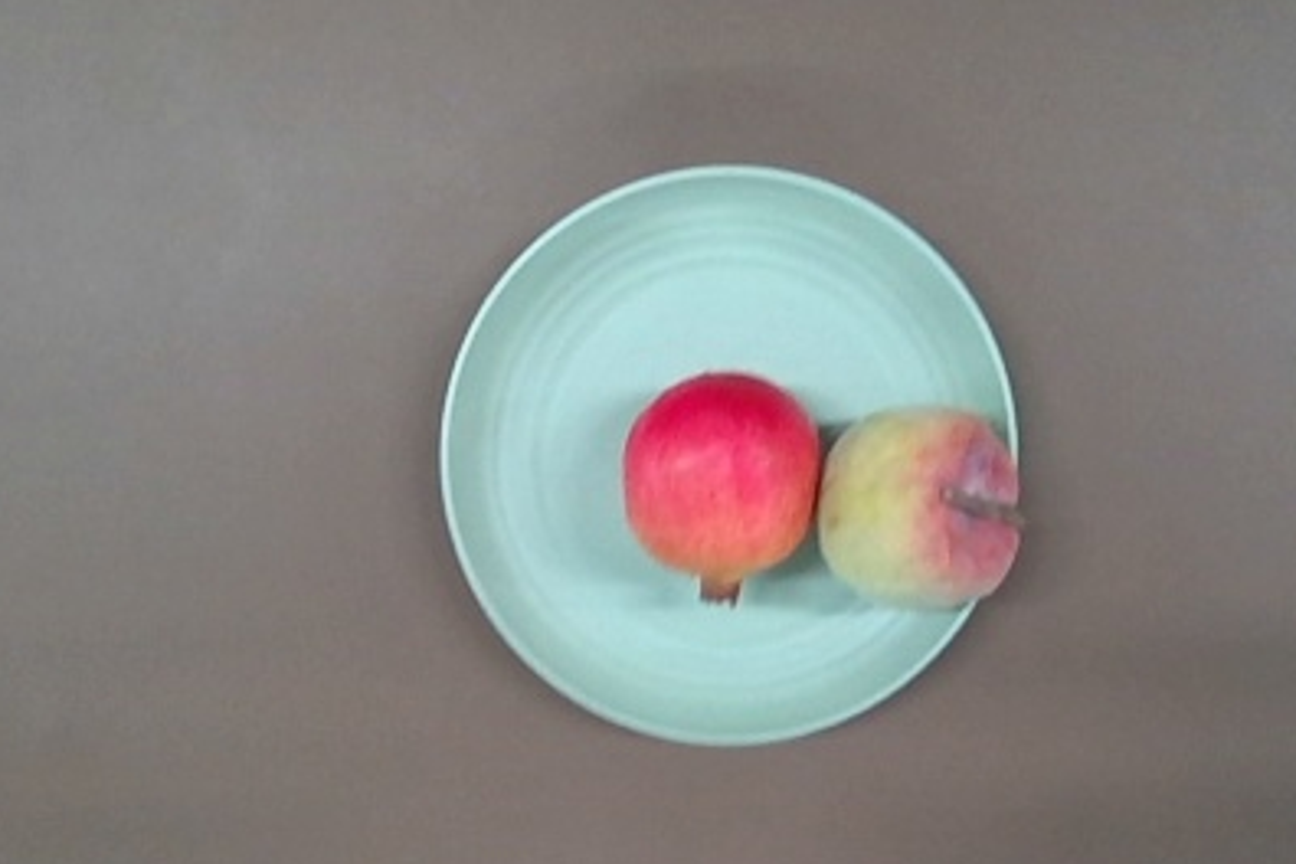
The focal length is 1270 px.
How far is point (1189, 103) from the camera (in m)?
0.487
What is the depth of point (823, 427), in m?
0.509
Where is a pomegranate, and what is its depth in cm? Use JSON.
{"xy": [724, 456], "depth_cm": 45.3}
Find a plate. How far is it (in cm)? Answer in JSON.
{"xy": [780, 276], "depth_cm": 50.0}
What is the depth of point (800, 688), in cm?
51.8
